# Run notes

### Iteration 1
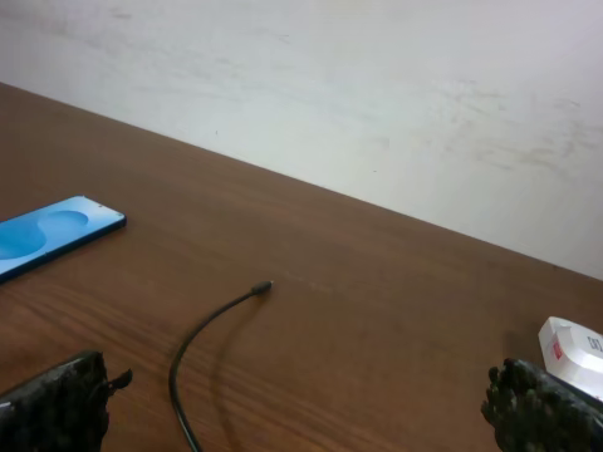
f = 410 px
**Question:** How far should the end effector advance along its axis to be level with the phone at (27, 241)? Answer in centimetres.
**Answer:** About 25.9 centimetres.

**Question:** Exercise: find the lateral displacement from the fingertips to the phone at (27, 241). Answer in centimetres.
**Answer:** Left: 25.8 centimetres.


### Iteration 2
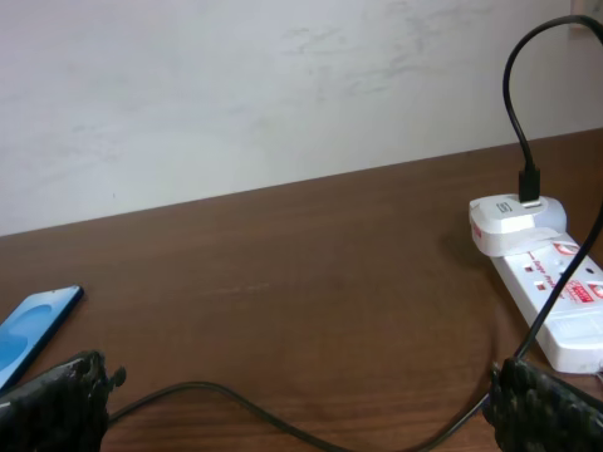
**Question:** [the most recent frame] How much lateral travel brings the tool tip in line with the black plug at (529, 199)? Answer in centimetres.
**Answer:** Right: 18.7 centimetres.

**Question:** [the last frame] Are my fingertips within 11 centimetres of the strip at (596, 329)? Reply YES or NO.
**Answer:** NO.

